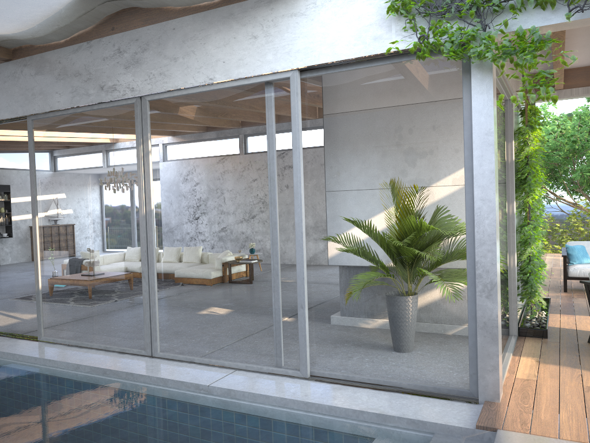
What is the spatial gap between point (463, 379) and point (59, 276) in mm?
4601

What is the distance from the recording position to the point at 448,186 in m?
4.00

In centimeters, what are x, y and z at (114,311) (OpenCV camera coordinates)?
(-199, 99, 563)

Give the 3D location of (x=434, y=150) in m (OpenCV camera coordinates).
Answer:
(1.10, -0.56, 4.04)

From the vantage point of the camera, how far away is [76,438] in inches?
144

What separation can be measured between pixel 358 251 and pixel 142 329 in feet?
8.49

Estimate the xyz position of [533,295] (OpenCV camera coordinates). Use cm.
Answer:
(256, 80, 550)

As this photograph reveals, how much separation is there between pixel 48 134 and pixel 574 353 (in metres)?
6.14

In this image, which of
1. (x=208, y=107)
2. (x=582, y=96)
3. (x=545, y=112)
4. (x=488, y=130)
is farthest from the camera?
(x=545, y=112)

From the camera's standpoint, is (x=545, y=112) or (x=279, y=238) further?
(x=545, y=112)

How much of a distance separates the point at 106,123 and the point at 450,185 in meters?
3.70

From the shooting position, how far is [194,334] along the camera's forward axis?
16.8 feet

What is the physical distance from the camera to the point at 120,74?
17.8 feet

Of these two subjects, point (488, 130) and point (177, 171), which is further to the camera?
point (177, 171)

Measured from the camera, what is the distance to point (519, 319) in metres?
6.07

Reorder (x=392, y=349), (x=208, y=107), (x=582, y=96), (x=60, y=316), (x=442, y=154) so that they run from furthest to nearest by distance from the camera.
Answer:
(x=582, y=96) → (x=60, y=316) → (x=208, y=107) → (x=392, y=349) → (x=442, y=154)

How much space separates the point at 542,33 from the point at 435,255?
1.81 meters

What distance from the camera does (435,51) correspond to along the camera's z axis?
3995 millimetres

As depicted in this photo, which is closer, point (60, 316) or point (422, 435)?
point (422, 435)

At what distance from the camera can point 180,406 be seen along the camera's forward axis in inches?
164

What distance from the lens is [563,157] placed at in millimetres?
14823

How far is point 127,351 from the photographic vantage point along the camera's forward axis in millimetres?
5550

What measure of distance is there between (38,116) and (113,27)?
4.95 feet
